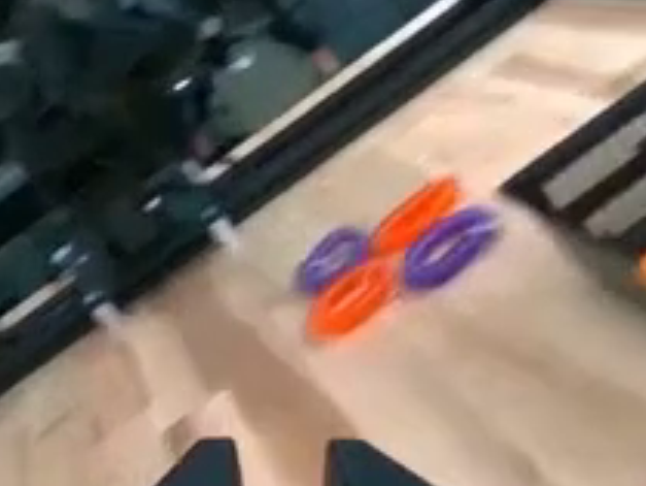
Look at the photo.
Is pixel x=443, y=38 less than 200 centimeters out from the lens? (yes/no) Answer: yes
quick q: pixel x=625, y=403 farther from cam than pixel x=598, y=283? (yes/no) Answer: no
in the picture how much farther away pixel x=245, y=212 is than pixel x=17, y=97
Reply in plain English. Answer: Pixel x=245, y=212 is farther by 21 centimeters.
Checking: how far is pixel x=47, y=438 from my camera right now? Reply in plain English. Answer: Maybe 62 centimeters.
